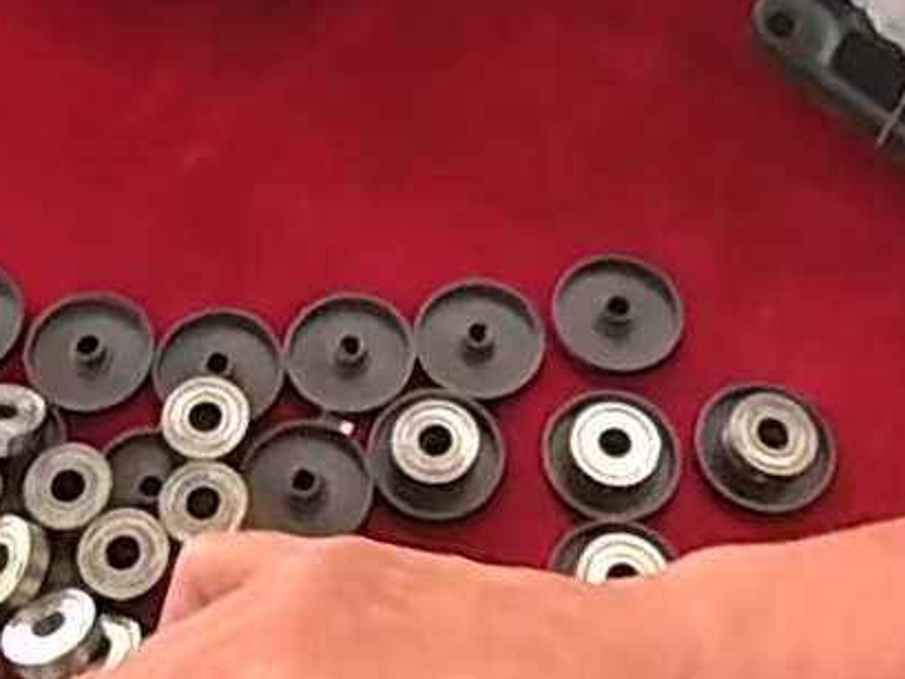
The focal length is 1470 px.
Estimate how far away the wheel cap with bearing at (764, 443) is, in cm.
36.6
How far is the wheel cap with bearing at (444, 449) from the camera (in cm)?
36.6
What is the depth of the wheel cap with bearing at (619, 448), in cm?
36.5
